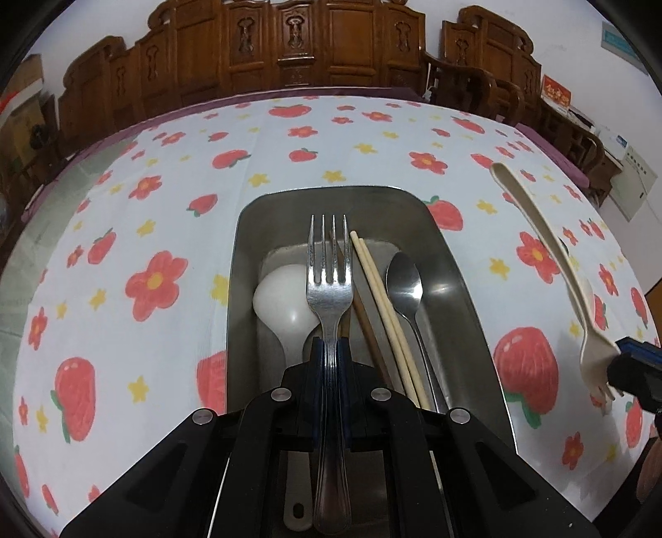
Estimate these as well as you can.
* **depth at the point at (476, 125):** 17.0 inches
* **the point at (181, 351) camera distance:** 6.0 inches
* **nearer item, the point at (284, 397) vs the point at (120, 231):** the point at (284, 397)
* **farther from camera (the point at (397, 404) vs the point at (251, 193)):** the point at (251, 193)
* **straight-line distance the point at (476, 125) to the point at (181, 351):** 26.1 inches
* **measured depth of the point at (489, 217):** 9.4 inches
